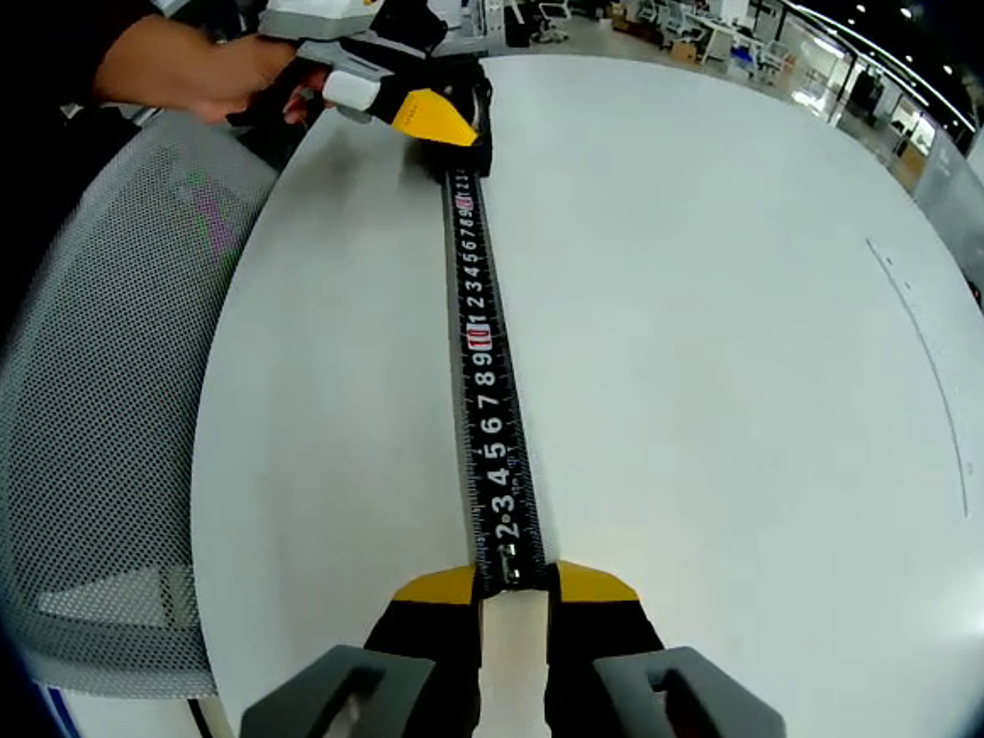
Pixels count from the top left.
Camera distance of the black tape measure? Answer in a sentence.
The black tape measure lies at roughly 10.7 centimeters from the camera.
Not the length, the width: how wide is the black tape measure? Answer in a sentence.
A gripper closing on the black tape measure needs an opening of about 2.1 centimeters.
